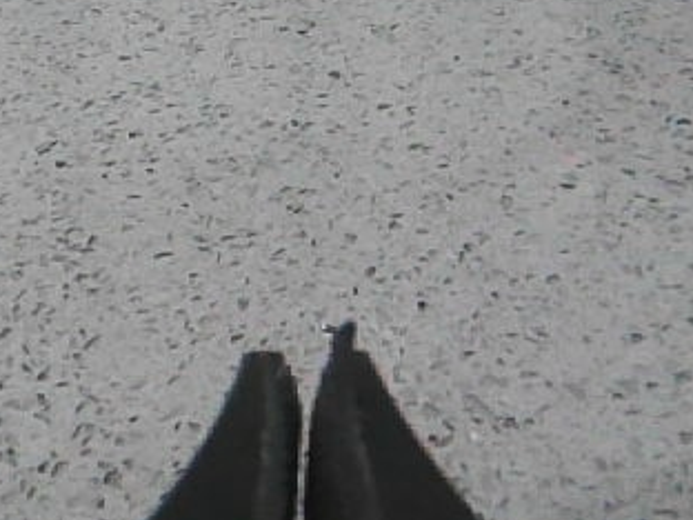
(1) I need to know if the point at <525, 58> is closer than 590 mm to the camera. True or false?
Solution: True
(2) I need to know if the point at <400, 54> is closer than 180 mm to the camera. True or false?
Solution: False
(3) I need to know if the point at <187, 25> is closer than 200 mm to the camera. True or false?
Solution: False
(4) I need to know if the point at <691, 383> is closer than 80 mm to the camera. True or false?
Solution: False
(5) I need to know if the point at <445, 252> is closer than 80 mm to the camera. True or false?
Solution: False
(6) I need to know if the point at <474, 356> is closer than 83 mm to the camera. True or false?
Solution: False
